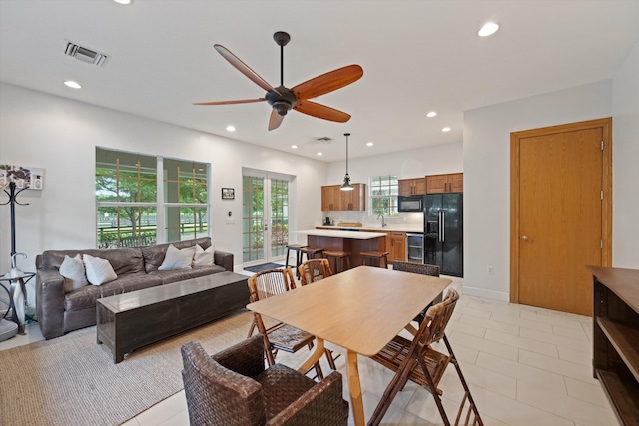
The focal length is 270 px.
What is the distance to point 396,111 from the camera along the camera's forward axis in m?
3.99

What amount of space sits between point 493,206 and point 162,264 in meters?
4.91

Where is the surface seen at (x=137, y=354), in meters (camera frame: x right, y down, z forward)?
(-1.68, 1.31, 2.47)

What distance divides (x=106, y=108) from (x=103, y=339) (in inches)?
126

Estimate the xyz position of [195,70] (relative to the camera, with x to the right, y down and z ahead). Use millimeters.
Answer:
(-1325, -1522, 2859)

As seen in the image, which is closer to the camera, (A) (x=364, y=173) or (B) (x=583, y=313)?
(B) (x=583, y=313)

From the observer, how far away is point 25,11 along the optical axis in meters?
2.02

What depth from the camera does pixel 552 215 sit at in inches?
135

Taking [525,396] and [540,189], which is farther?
[540,189]

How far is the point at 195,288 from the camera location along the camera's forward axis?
9.95ft

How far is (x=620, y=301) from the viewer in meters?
2.00

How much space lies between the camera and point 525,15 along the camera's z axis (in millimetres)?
2061

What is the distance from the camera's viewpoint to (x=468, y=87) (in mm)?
3240

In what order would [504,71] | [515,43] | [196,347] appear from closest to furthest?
1. [196,347]
2. [515,43]
3. [504,71]

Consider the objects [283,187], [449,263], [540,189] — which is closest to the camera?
[540,189]

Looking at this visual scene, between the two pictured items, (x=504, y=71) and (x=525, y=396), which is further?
(x=504, y=71)

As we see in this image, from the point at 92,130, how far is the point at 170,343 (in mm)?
3201

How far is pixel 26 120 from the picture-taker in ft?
10.7

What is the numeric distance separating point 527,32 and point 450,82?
888 mm

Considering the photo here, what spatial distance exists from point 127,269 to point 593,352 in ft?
16.7

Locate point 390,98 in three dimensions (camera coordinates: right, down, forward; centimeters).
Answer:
(94, -151, 353)

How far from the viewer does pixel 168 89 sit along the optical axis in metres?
3.30

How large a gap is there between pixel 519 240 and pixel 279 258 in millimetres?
5002
